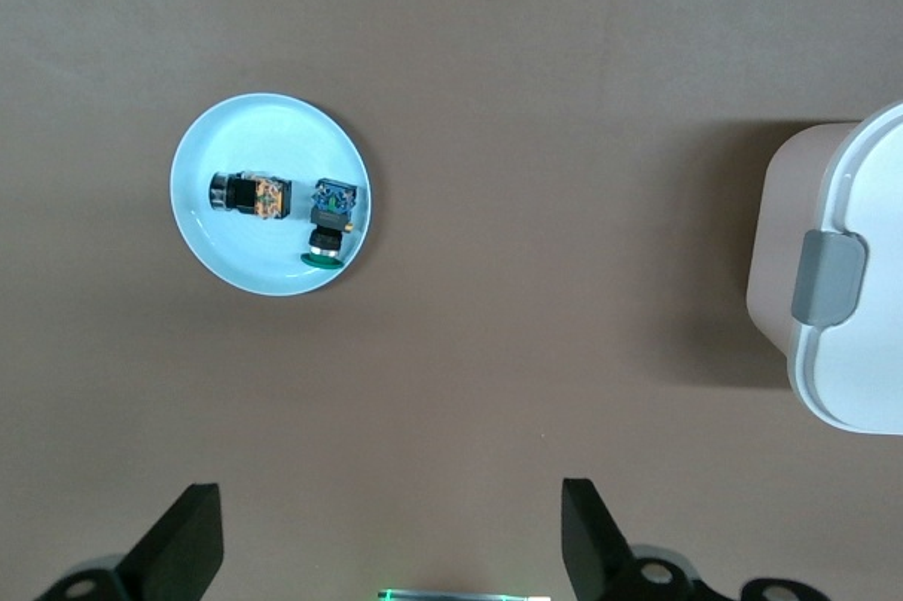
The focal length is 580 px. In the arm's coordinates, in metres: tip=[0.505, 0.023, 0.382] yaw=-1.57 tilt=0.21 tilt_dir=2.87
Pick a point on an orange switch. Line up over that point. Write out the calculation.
Orange switch: pixel (246, 194)
Going straight down, the gripper lands at: (444, 219)
Gap right in the picture ~ -0.173 m
Gap up in the picture ~ 0.030 m
Picture right, in the arm's axes = (cos(yaw), sin(yaw)) = (cos(-1.57), sin(-1.57)) = (0.001, -1.000)
Picture up, in the arm's axes = (-sin(yaw), cos(yaw)) = (1.000, 0.001)
Move = gap right * picture right + gap up * picture up = -0.173 * (0.001, -1.000) + 0.030 * (1.000, 0.001) = (0.030, 0.173) m
New position = tip + move = (0.505, 0.023) + (0.030, 0.173) = (0.535, 0.196) m
Length of the move = sqrt(0.030**2 + 0.173**2) = 0.176 m
Lined up before moving (within 0.02 m)? 0.176 >= 0.02, so no
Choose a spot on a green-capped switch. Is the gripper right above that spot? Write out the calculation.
Green-capped switch: pixel (331, 226)
Going straight down, the gripper lands at: (444, 219)
Gap right in the picture ~ -0.100 m
Gap up in the picture ~ 0.000 m
Picture right, in the arm's axes = (cos(yaw), sin(yaw)) = (cos(-1.57), sin(-1.57)) = (0.001, -1.000)
Picture up, in the arm's axes = (-sin(yaw), cos(yaw)) = (1.000, 0.001)
Move = gap right * picture right + gap up * picture up = -0.100 * (0.001, -1.000) + 0.000 * (1.000, 0.001) = (0.000, 0.100) m
New position = tip + move = (0.505, 0.023) + (0.000, 0.100) = (0.505, 0.123) m
Length of the move = sqrt(0.000**2 + 0.100**2) = 0.100 m
Lined up (within 0.02 m)? 0.100 >= 0.02, so no
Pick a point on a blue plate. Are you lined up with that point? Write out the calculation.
Blue plate: pixel (256, 256)
Going straight down, the gripper lands at: (444, 219)
Gap right in the picture ~ -0.180 m
Gap up in the picture ~ -0.034 m
Picture right, in the arm's axes = (cos(yaw), sin(yaw)) = (cos(-1.57), sin(-1.57)) = (0.001, -1.000)
Picture up, in the arm's axes = (-sin(yaw), cos(yaw)) = (1.000, 0.001)
Move = gap right * picture right + gap up * picture up = -0.180 * (0.001, -1.000) + (-0.034) * (1.000, 0.001) = (-0.034, 0.180) m
New position = tip + move = (0.505, 0.023) + (-0.034, 0.180) = (0.471, 0.203) m
Length of the move = sqrt((-0.034)**2 + 0.180**2) = 0.183 m
Lined up (within 0.02 m)? 0.183 >= 0.02, so no
